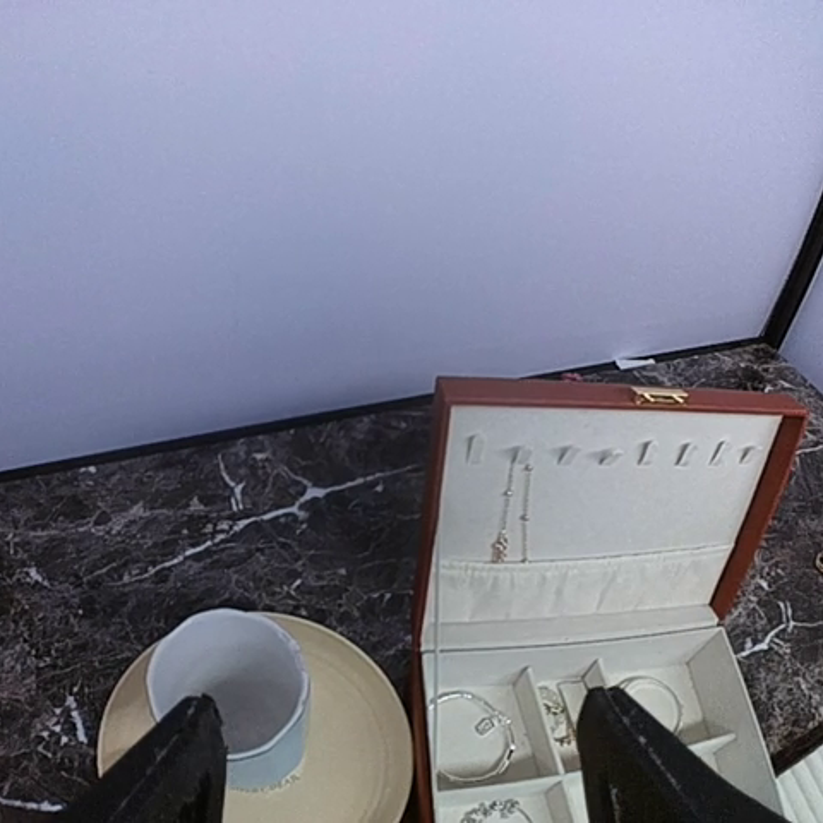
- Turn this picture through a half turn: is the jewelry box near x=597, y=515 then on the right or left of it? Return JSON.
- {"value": "left"}
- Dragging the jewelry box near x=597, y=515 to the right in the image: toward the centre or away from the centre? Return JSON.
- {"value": "away from the centre"}
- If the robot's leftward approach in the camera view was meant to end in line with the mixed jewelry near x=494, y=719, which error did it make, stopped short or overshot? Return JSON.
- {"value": "overshot"}
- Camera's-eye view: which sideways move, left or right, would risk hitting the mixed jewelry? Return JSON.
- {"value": "right"}
